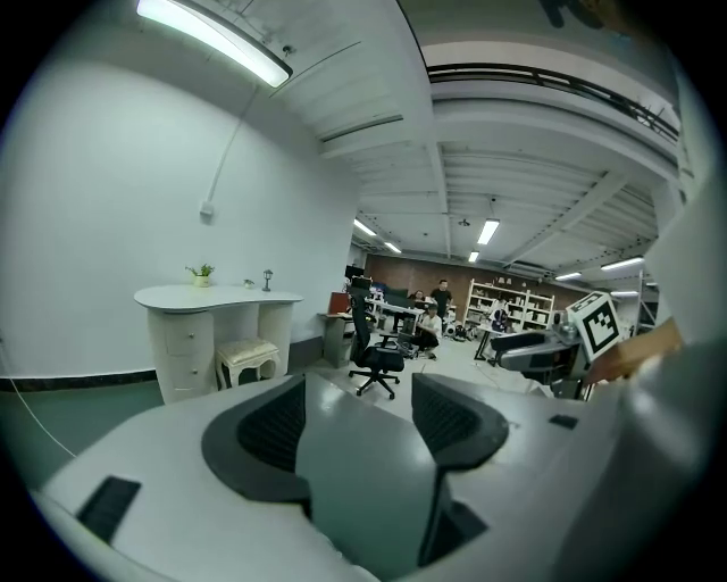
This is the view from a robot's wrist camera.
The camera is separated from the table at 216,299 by 0.83 metres.
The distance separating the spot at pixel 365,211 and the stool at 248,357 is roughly 3.87 metres.
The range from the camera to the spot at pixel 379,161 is 2.06 metres.
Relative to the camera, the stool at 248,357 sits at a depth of 0.94 metres.
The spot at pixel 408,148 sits 1.69 metres from the camera.
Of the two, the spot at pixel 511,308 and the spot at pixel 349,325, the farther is the spot at pixel 511,308.
